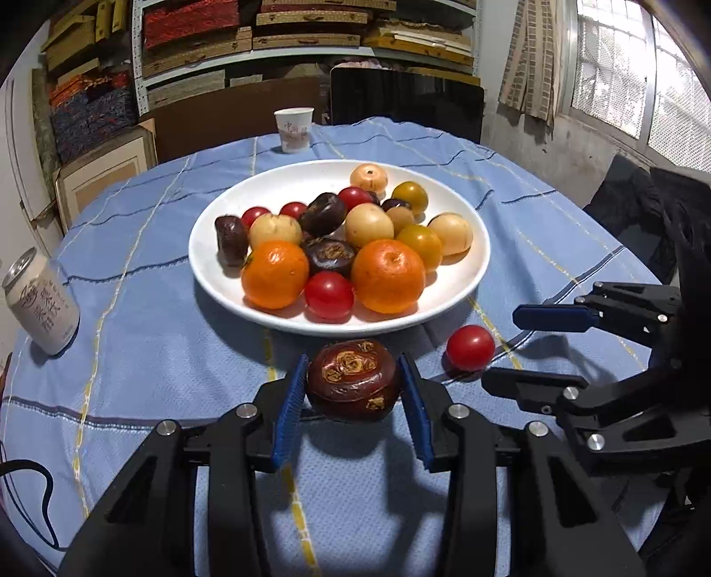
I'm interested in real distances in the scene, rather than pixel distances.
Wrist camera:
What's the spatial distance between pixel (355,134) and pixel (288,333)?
0.548 m
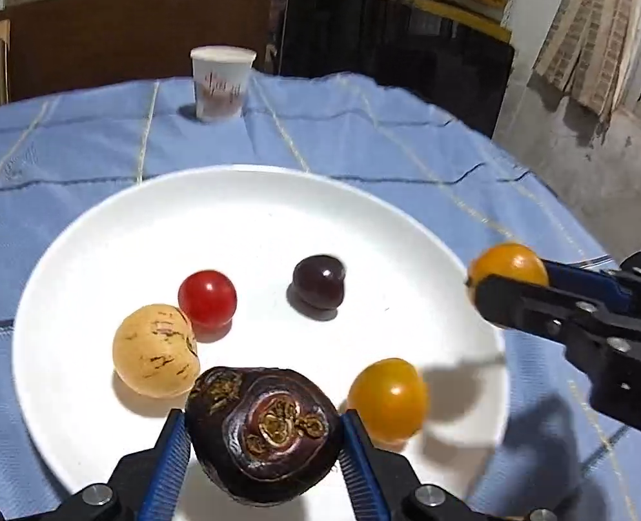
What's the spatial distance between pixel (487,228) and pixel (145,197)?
0.298 m
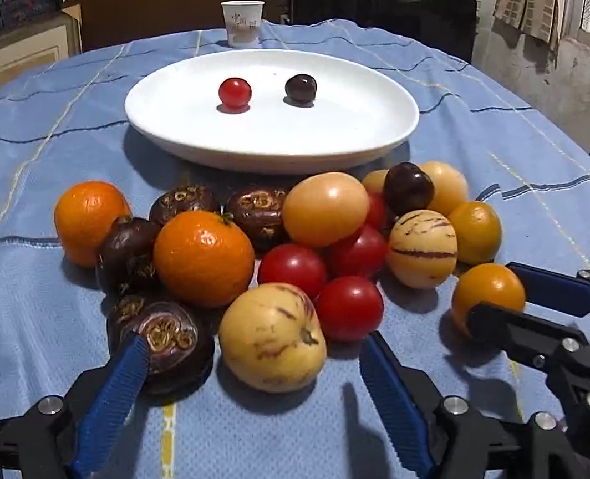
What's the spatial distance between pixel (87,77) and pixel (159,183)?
0.366 m
